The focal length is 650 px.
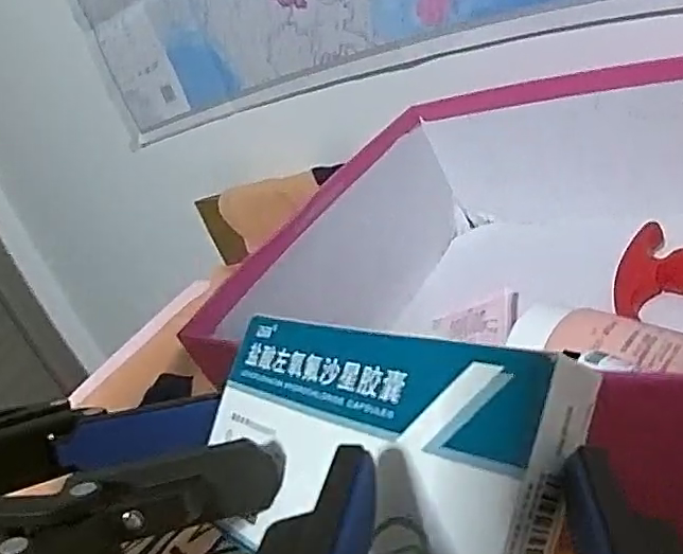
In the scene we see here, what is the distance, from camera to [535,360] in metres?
0.116

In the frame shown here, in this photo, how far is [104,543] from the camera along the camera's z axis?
13.2 centimetres

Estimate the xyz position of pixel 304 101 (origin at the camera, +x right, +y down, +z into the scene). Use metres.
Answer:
(-0.037, -0.161, 0.585)

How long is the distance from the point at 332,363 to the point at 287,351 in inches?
0.83

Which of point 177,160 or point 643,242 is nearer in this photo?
point 643,242

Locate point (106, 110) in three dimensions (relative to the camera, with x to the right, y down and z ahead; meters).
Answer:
(-0.324, -0.222, 0.827)

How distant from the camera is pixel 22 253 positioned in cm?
138.1

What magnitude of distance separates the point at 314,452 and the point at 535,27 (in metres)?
0.353

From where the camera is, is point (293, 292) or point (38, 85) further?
point (38, 85)

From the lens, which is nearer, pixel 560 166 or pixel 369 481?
pixel 369 481

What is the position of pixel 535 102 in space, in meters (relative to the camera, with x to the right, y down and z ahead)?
(0.117, -0.110, 0.381)

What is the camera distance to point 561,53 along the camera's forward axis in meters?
0.401

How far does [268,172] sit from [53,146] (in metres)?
0.542

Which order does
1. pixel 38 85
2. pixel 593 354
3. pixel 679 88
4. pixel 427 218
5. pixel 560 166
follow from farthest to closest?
pixel 38 85
pixel 427 218
pixel 560 166
pixel 679 88
pixel 593 354

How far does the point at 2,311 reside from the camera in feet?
4.479

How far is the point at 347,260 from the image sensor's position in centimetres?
39.7

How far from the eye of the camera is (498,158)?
424 mm

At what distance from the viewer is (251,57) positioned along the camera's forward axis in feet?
1.953

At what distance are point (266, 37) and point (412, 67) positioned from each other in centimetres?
15.6

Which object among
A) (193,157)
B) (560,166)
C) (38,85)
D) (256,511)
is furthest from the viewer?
(38,85)

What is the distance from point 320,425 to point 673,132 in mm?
292

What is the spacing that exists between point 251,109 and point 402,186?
0.878 feet

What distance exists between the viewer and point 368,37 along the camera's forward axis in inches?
19.45
